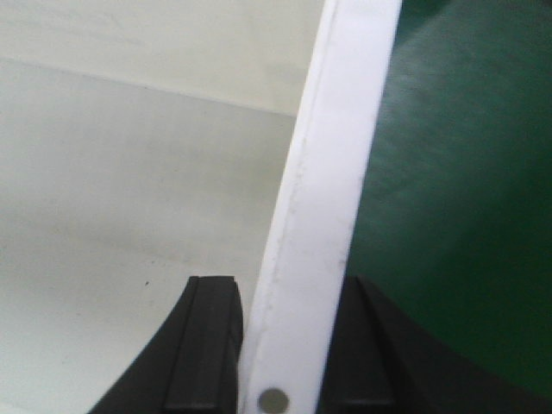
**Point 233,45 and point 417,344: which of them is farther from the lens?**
point 233,45

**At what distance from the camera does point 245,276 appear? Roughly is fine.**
12 inches

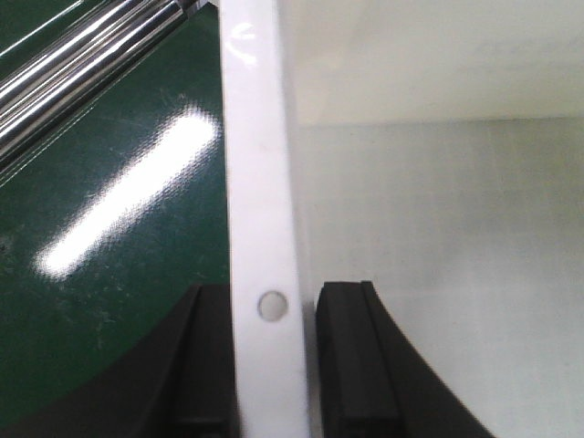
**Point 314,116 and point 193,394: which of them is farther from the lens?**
point 314,116

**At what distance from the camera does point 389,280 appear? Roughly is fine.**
11 inches

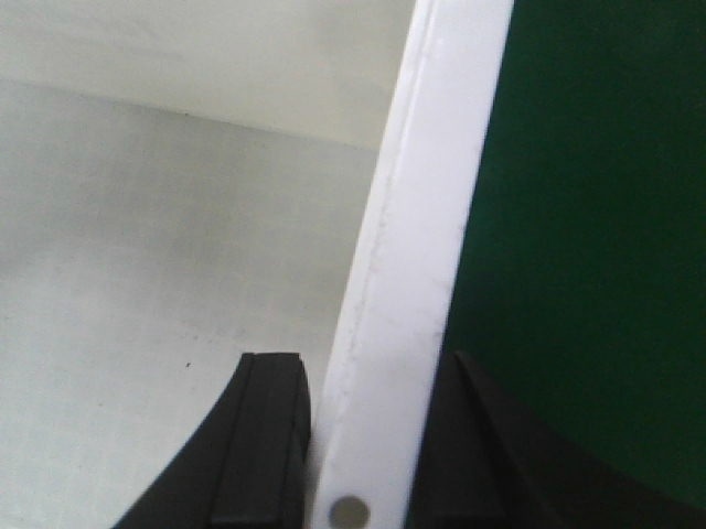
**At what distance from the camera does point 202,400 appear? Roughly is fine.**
11 inches

